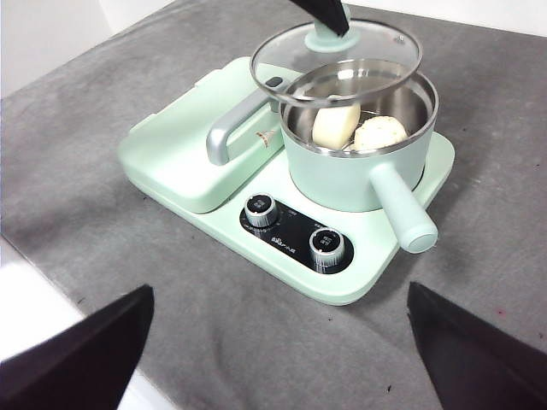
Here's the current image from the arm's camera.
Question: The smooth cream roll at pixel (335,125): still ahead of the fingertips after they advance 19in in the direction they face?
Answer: No.

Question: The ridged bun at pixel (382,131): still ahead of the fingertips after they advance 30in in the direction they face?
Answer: No.

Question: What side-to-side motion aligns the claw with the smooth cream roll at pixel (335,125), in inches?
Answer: 2.3 to the right

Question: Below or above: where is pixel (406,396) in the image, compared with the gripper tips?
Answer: Below.

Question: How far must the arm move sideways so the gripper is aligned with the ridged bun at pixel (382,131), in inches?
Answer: 4.0 to the right

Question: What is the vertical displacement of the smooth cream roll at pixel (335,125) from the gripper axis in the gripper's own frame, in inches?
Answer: 0.1 up

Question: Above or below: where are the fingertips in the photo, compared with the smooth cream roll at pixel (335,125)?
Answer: Below.

